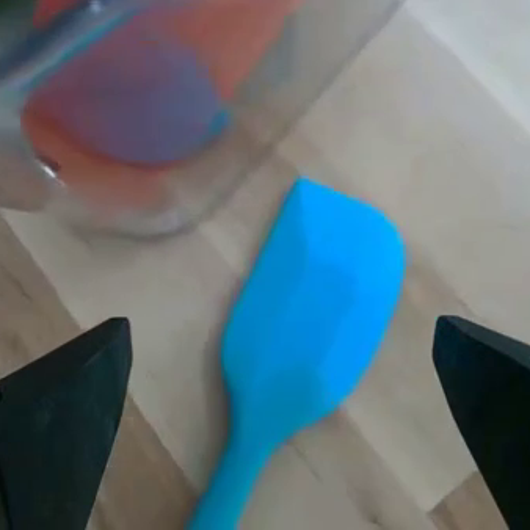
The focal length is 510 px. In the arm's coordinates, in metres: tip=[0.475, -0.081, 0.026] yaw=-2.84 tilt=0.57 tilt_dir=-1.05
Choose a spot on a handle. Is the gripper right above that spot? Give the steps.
Handle: at (245, 453)
Spot straight below the gripper: (295, 337)
Offset right in the picture ~ -0.013 m
Offset up in the picture ~ -0.029 m
Picture right, in the arm's axes = (cos(yaw), sin(yaw)) = (cos(-2.84), sin(-2.84)) = (-0.955, -0.297)
Picture up, in the arm's axes = (-sin(yaw), cos(yaw)) = (0.297, -0.955)
Move = offset right * picture right + offset up * picture up = -0.013 * (-0.955, -0.297) + (-0.029) * (0.297, -0.955) = (0.004, 0.032) m
New position = tip + move = (0.475, -0.081) + (0.004, 0.032) = (0.479, -0.049) m
Distance to move = sqrt(0.004**2 + 0.032**2) = 0.032 m
Lined up (within 0.02 m)? 0.032 >= 0.02, so no
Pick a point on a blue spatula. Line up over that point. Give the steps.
Blue spatula: at (315, 304)
Spot straight below the gripper: (295, 337)
Offset right in the picture ~ 0.005 m
Offset up in the picture ~ 0.008 m
Picture right, in the arm's axes = (cos(yaw), sin(yaw)) = (cos(-2.84), sin(-2.84)) = (-0.955, -0.297)
Picture up, in the arm's axes = (-sin(yaw), cos(yaw)) = (0.297, -0.955)
Move = offset right * picture right + offset up * picture up = 0.005 * (-0.955, -0.297) + 0.008 * (0.297, -0.955) = (-0.002, -0.009) m
New position = tip + move = (0.475, -0.081) + (-0.002, -0.009) = (0.473, -0.090) m
Distance to move = sqrt((-0.002)**2 + (-0.009)**2) = 0.009 m
Lined up before the move (within 0.02 m)? 0.009 < 0.02, so yes
